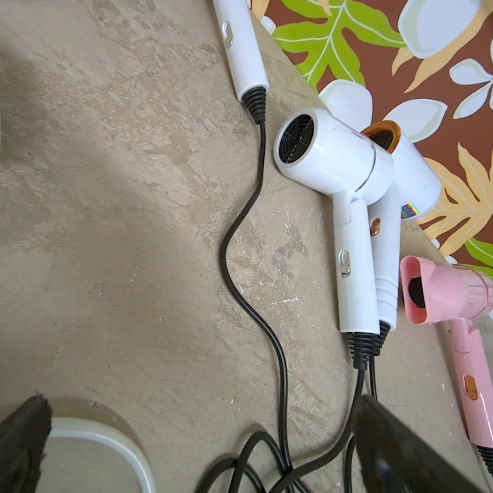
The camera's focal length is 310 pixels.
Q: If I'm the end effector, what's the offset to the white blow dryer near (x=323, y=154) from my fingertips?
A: Go 4.2 in right, 1.0 in up and 8.7 in forward.
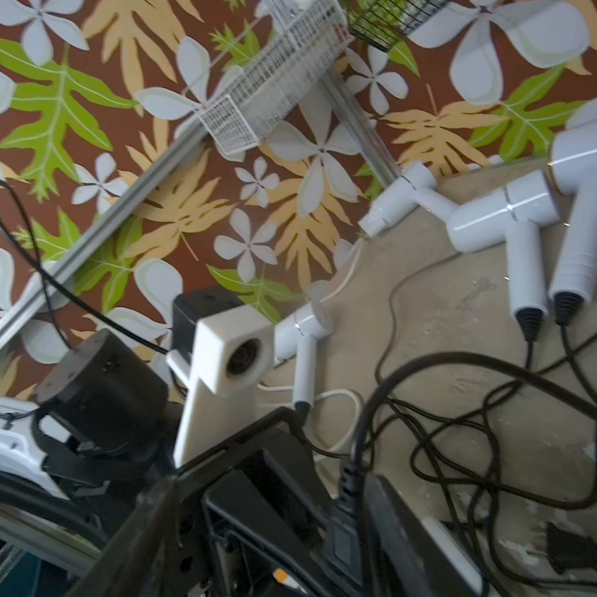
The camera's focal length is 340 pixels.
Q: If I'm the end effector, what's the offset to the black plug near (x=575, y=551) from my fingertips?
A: Go 8.2 in right, 6.1 in down and 3.0 in forward.
